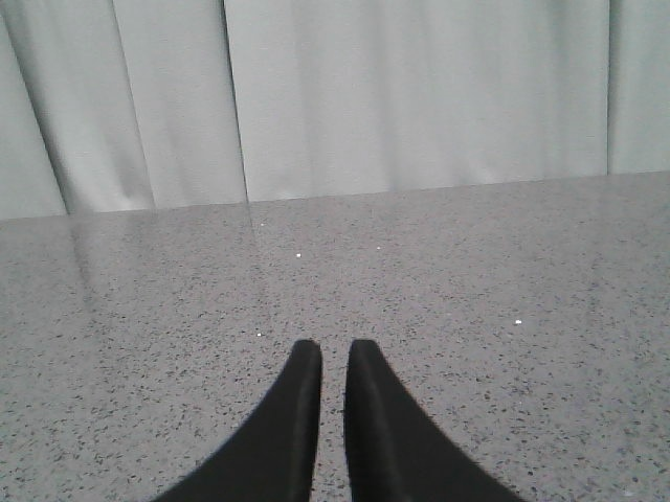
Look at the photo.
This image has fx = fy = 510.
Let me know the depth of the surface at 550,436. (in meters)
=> Around 0.231m.
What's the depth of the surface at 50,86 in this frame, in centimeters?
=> The camera is 60.1cm from the surface at 50,86.
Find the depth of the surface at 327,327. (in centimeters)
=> Roughly 33.8cm from the viewpoint.
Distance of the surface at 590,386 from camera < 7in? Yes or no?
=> no
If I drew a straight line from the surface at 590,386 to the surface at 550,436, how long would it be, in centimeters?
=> Close to 4.6cm.
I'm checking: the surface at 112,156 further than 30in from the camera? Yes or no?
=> no
